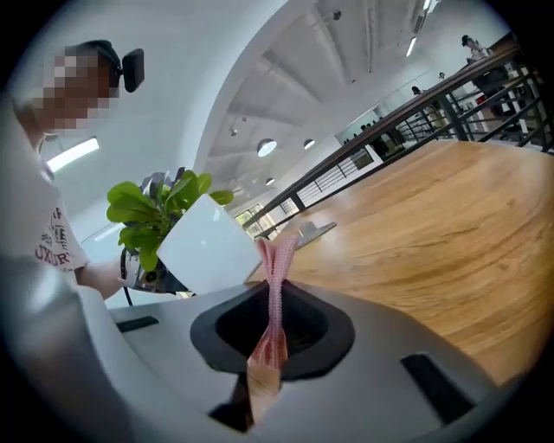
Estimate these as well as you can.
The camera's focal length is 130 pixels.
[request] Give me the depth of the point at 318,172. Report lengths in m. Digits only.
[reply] 0.839
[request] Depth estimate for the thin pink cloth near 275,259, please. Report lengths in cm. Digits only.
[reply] 10.5
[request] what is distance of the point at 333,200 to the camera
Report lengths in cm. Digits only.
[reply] 67.9
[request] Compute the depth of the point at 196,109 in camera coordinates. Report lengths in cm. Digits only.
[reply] 104.7
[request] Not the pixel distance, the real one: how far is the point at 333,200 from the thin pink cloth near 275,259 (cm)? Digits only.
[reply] 66.4
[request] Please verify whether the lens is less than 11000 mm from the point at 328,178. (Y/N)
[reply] Y
